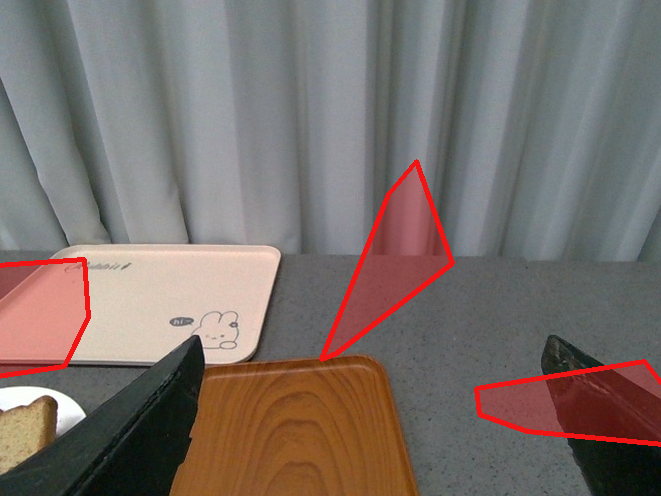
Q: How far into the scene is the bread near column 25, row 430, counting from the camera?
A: About 33.9 cm
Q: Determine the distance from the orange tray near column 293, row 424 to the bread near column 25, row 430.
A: About 22.9 cm
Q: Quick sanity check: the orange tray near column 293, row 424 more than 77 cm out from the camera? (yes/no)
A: No
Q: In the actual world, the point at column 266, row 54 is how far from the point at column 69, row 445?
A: About 56.9 cm
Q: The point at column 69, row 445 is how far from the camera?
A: About 6.5 cm
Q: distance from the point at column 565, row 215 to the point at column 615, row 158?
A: About 11.0 cm
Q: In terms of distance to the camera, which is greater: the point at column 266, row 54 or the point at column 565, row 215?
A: The point at column 565, row 215
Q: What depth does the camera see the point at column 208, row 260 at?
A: About 68.0 cm
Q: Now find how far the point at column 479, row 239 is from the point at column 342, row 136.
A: About 28.8 cm
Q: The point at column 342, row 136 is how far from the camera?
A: About 60.3 cm
